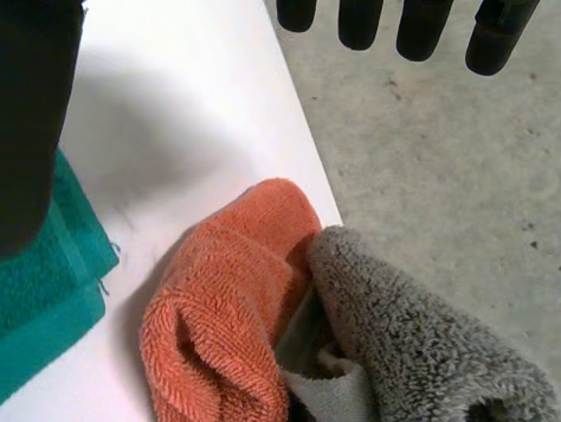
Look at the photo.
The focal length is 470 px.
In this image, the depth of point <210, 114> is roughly 0.321m.
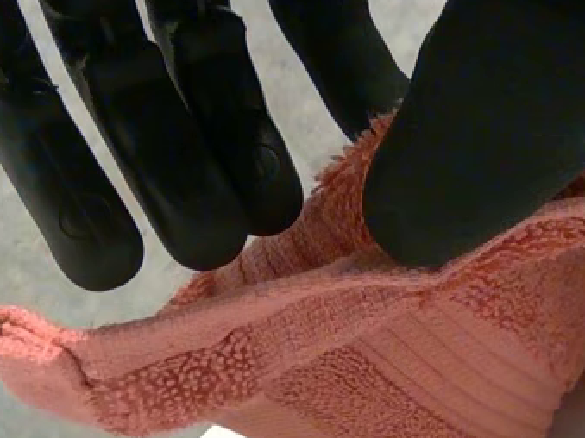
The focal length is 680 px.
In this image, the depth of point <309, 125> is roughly 0.689m.
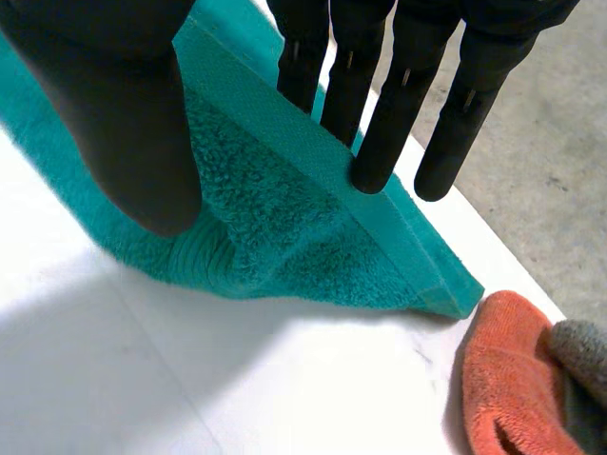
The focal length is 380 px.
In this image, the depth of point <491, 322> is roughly 0.305m.
